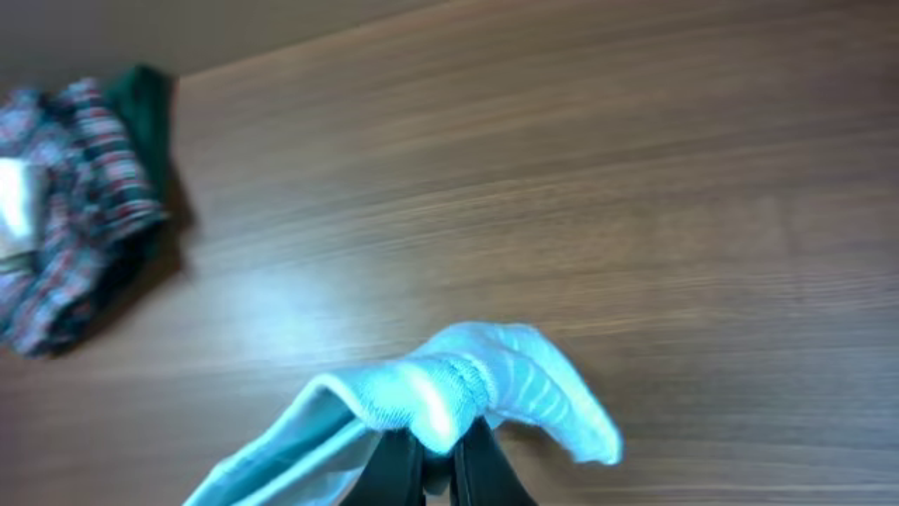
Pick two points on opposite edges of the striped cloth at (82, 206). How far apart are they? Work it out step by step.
Physical size ≈ 29.8 cm
Opposite edges: (82, 80), (82, 332)
Apparent size = 332 - 80 = 252 px
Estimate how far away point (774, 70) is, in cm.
40.1
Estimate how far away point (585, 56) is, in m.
0.45
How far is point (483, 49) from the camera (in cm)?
48.5
